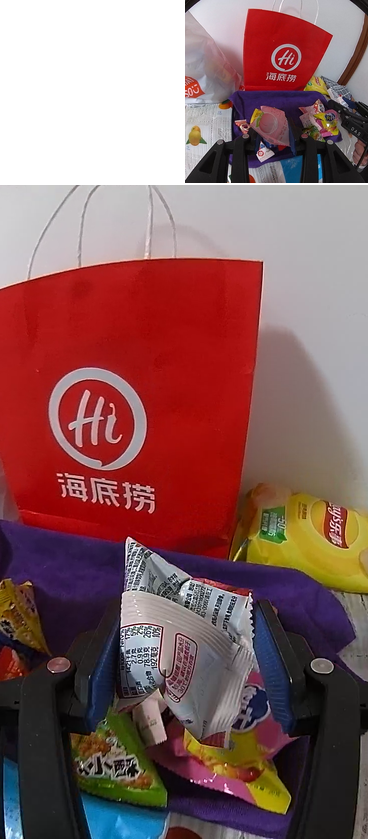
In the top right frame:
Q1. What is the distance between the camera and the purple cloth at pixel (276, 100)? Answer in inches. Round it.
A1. 12 inches

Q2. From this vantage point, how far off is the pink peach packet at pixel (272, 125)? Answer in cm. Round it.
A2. 9 centimeters

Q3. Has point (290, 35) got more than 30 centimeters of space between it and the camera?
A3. No

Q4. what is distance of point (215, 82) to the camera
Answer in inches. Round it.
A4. 7 inches

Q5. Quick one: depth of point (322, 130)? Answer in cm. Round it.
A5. 21 centimeters

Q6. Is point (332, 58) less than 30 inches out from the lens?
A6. Yes

